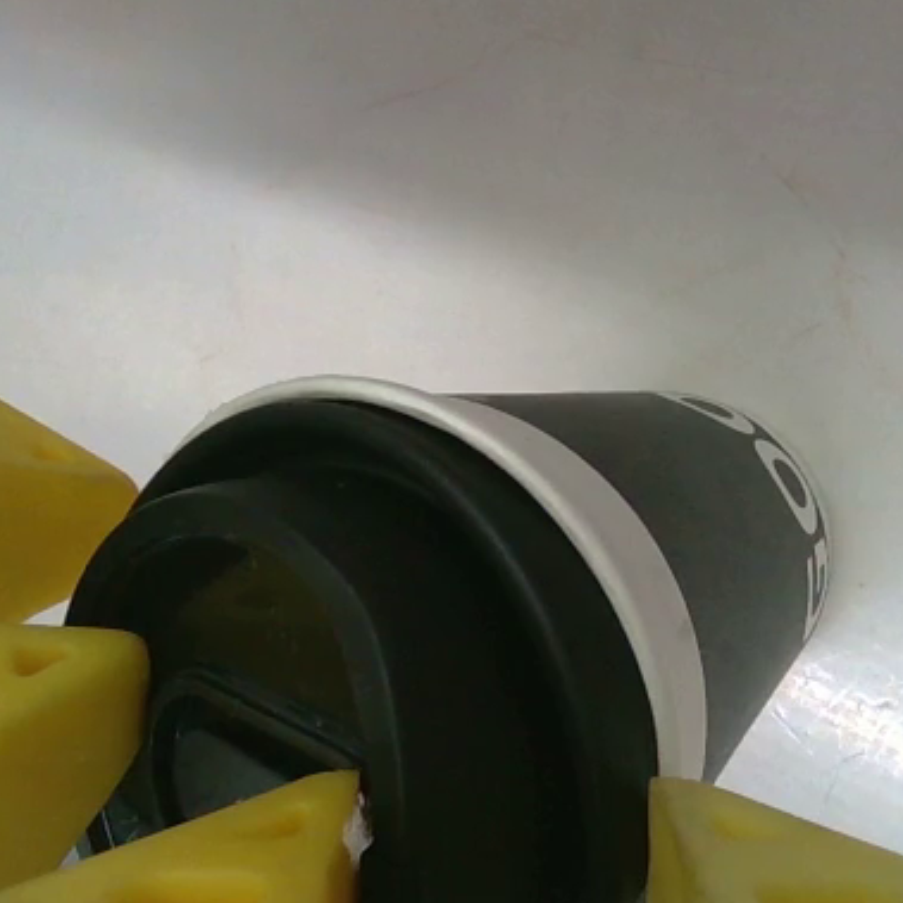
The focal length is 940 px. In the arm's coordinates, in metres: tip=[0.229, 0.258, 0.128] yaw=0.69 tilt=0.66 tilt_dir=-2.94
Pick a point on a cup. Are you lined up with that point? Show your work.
Cup: at (720, 537)
Spot straight below the gripper: (513, 822)
Gap right in the picture ≈ 0.001 m
Gap up in the picture ≈ 0.020 m
Picture right, in the arm's axes = (cos(yaw), sin(yaw)) = (cos(0.69), sin(0.69)) = (0.771, 0.637)
Picture up, in the arm's axes = (-sin(yaw), cos(yaw)) = (-0.637, 0.771)
Move = gap right × picture right + gap up × picture up = 0.001 × (0.771, 0.637) + 0.020 × (-0.637, 0.771) = (-0.012, 0.016) m
Target = tip + move = (0.229, 0.258) + (-0.012, 0.016) = (0.217, 0.274) m
Distance to move = √((-0.012)² + 0.016²) = 0.02000 m
Lined up (within 0.02 m)? 0.02000 ≥ 0.02, so no
